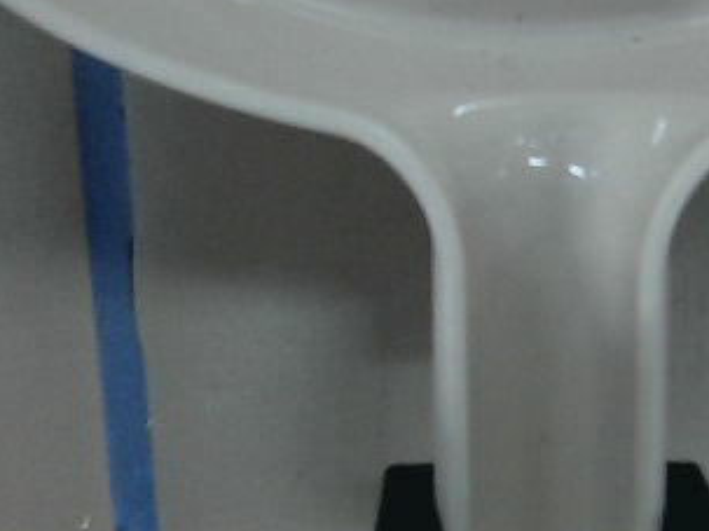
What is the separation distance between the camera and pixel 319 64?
169 mm

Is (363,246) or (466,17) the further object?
(363,246)

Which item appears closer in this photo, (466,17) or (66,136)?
(466,17)

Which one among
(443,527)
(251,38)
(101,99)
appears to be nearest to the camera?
(443,527)

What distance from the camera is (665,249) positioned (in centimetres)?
14.6

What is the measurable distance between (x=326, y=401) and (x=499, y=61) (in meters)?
0.100

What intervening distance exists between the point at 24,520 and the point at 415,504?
0.141 metres

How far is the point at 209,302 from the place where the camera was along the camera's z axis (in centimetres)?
24.2

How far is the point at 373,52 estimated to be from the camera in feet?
0.589

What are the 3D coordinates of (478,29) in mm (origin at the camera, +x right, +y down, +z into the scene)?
(21, -41, 188)

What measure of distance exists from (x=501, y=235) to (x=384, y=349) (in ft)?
0.304

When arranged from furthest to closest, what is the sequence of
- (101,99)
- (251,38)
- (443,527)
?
(101,99), (251,38), (443,527)

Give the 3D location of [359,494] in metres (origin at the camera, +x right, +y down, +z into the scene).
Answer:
(0.001, 0.052, 0.250)

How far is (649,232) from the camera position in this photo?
0.145 m

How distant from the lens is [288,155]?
0.235 m

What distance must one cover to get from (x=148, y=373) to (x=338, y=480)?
48 mm

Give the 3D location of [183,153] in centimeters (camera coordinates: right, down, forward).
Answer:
(-3.5, -2.4, 23.5)

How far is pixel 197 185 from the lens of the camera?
236 mm

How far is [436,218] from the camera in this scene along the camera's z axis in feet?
0.485

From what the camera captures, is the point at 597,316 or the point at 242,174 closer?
the point at 597,316

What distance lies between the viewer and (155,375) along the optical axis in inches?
9.66

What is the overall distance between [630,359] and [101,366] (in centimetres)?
13.5

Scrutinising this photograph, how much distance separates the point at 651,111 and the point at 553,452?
0.050 m
